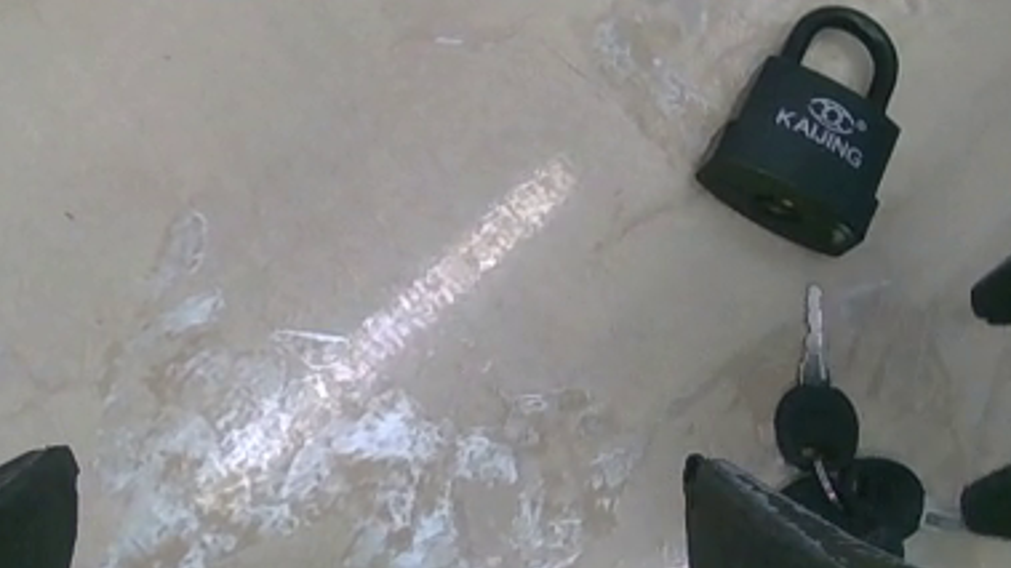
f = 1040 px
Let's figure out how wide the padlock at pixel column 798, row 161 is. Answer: 5.1 cm
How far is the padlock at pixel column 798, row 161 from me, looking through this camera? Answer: 33.7 cm
